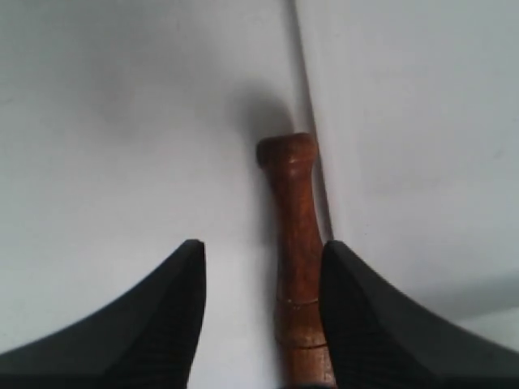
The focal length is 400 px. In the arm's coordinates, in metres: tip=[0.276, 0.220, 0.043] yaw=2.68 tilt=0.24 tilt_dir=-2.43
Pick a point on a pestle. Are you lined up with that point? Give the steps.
Pestle: pixel (293, 244)
Where the gripper would land: (248, 234)
Gap right in the picture: about 0.017 m
Gap up in the picture: about 0.002 m
Picture right, in the arm's axes = (cos(yaw), sin(yaw)) = (cos(2.68), sin(2.68)) = (-0.895, 0.445)
Picture up, in the arm's axes = (-sin(yaw), cos(yaw)) = (-0.445, -0.895)
Move = gap right * picture right + gap up * picture up = 0.017 * (-0.895, 0.445) + 0.002 * (-0.445, -0.895) = (-0.016, 0.006) m
Target = tip + move = (0.276, 0.220) + (-0.016, 0.006) = (0.260, 0.226) m
Length of the move = sqrt((-0.016)^2 + 0.006^2) = 0.017 m
Lined up (within 0.02 m)? 0.017 < 0.02, so yes
